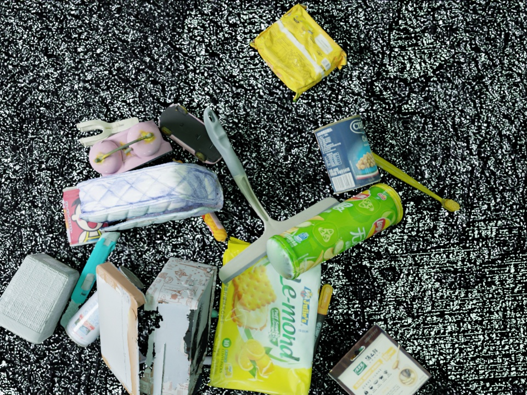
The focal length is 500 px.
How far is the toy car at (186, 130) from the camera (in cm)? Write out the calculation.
Edge pixels: (161, 113), (221, 158)
True span ≈ 12.4 cm
Span in pixels = √((221 − 161)² + (158 − 113)²) = 75 px
Distance = focal length × true span ÷ span in pixels = 500 × 12.4 ÷ 75 = 82.7 cm
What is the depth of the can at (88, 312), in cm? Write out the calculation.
Edge pixels: (134, 274), (72, 340)
True span ≈ 14.8 cm
Span in pixels = √((134 − 72)² + (340 − 274)²) = 91 px
Distance = focal length × true span ÷ span in pixels = 500 × 14.8 ÷ 91 = 81.3 cm
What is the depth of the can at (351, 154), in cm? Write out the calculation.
Edge pixels: (336, 121), (359, 188)
True span ≈ 11.2 cm
Span in pixels = √((359 − 336)² + (188 − 121)²) = 71 px
Distance = focal length × true span ÷ span in pixels = 500 × 11.2 ÷ 71 = 78.9 cm
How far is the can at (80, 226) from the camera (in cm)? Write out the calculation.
Edge pixels: (75, 186), (75, 246)
True span ≈ 9.6 cm
Span in pixels = 246 − 186 = 60 px
Distance = focal length × true span ÷ span in pixels = 500 × 9.6 ÷ 60 = 80.0 cm
